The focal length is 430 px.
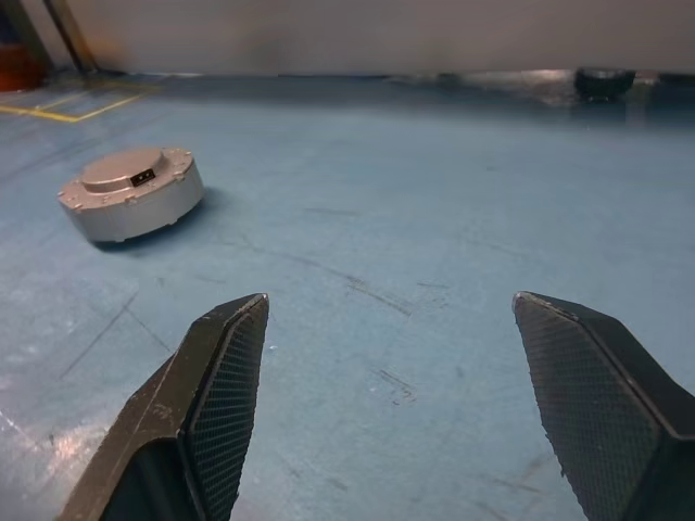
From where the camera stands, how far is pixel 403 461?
0.146m

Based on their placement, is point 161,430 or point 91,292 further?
point 91,292

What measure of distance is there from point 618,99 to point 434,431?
1.131 feet

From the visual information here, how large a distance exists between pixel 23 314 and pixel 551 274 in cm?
29.0

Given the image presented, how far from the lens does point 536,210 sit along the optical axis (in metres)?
0.249

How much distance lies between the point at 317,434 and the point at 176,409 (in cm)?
10.5

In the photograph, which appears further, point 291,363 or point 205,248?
point 205,248

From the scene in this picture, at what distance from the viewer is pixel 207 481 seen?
0.066 meters

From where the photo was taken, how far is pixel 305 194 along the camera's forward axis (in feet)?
1.009

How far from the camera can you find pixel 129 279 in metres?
0.257

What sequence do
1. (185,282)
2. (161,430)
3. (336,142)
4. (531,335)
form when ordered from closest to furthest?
(161,430) < (531,335) < (185,282) < (336,142)

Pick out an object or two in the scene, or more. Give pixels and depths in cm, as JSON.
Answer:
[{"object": "lid", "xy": [127, 169], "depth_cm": 28.6}, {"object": "motor housing", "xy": [131, 193], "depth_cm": 27.5}]

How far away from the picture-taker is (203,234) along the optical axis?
0.936 feet

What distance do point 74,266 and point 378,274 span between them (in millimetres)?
203

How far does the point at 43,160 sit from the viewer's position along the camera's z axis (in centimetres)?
47.0

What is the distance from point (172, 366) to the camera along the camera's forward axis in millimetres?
71

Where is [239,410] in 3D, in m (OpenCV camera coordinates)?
(-0.020, 0.028, 0.081)

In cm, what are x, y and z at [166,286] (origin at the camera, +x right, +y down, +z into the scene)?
(-10.2, 1.4, 24.6)
